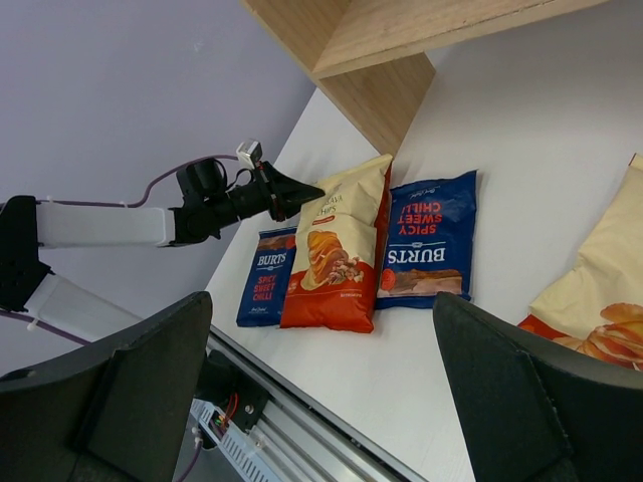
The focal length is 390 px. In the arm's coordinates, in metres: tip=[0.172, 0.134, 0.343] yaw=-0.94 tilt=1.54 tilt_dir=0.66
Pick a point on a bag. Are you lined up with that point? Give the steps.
Bag: at (343, 225)
Where the gripper would land if lowered straight down: (558, 438)
Error right in the picture ≈ -0.182 m
Error up in the picture ≈ 0.310 m
Picture right, in the arm's axes = (cos(yaw), sin(yaw)) = (cos(-0.94), sin(-0.94)) = (0.590, -0.808)
Picture up, in the arm's axes = (-sin(yaw), cos(yaw)) = (0.808, 0.590)
Move = error right × picture right + error up × picture up = -0.182 × (0.590, -0.808) + 0.310 × (0.808, 0.590) = (0.143, 0.330) m
Goal = tip + move = (0.172, 0.134) + (0.143, 0.330) = (0.315, 0.464) m
Distance to move = √(0.143² + 0.330²) = 0.360 m
Lined up (within 0.02 m)? 0.360 ≥ 0.02, so no
